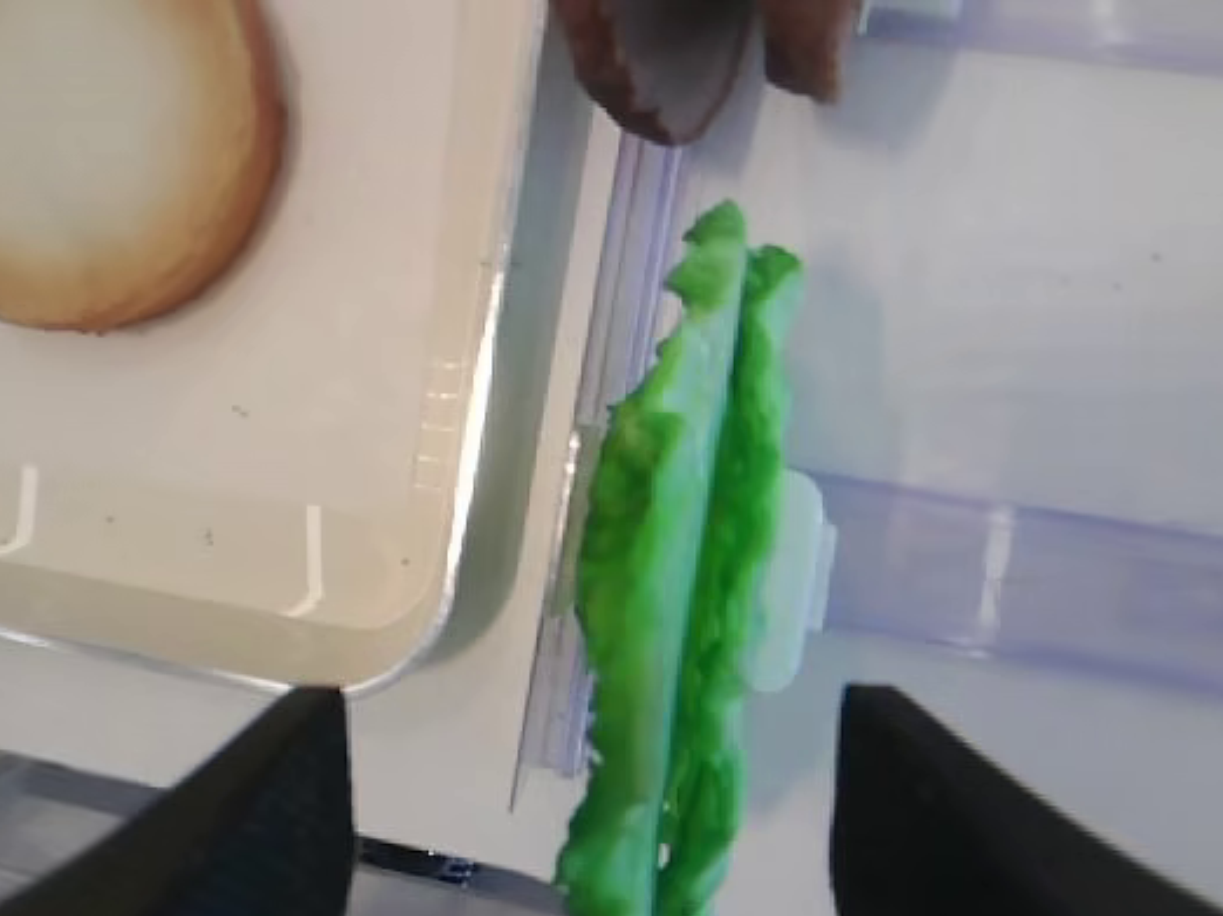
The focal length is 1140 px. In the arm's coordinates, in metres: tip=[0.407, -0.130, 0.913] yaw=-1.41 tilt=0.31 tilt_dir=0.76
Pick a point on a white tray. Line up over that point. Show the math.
White tray: at (226, 486)
Going straight down, the gripper lands at: (597, 748)
Offset right in the picture ≈ -0.111 m
Offset up in the picture ≈ 0.015 m
Picture right, in the arm's axes = (cos(yaw), sin(yaw)) = (cos(-1.41), sin(-1.41)) = (0.160, -0.987)
Picture up, in the arm's axes = (-sin(yaw), cos(yaw)) = (0.987, 0.160)
Move = offset right · picture right + offset up · picture up = -0.111 · (0.160, -0.987) + 0.015 · (0.987, 0.160) = (-0.003, 0.112) m
Target = tip + move = (0.407, -0.130) + (-0.003, 0.112) = (0.404, -0.018) m
Distance to move = √((-0.003)² + 0.112²) = 0.112 m
Already lined up (within 0.02 m)? 0.112 ≥ 0.02, so no
